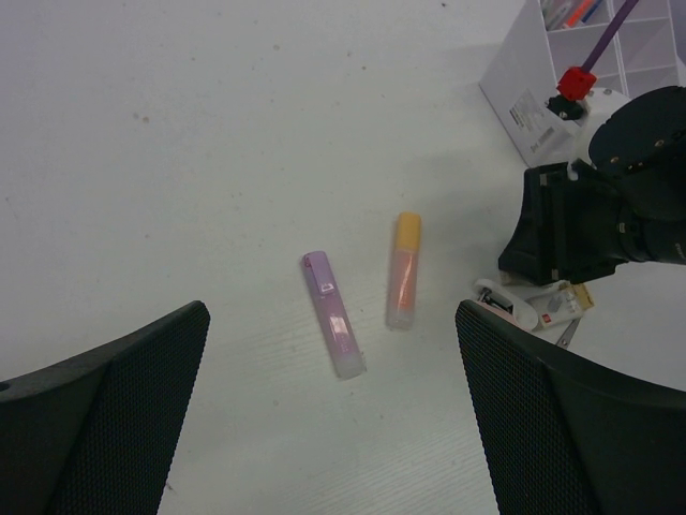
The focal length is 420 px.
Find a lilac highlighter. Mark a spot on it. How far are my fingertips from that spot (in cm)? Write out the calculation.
Where the fingertips would meet: at (326, 329), depth ≈ 14.8 cm
Lilac highlighter: at (346, 356), depth ≈ 36.5 cm
Ahead = object depth - fingertip depth = 36.5 - 14.8 = 21.7 cm
Right of the fingertips ≈ 0.6 cm
Down from the fingertips ≈ 5.9 cm
Total distance = √(ahead² + right² + down²) = √(21.7² + 0.6² + 5.9²) = 22.5 cm
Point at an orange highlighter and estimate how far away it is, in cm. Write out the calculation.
Position in the image: (408, 233)
Opposite edges: (399, 327), (408, 213)
Span in pixels = √((408 - 399)² + (327 - 213)²) = 114 px
Real span ≈ 11.5 cm
Depth = focal length · real span / span in pixels = 420 · 11.5 / 114 = 42.4 cm
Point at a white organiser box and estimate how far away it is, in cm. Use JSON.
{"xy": [637, 64], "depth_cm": 50.9}
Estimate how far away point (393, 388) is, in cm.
36.9
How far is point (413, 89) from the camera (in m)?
0.514
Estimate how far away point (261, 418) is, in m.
0.339
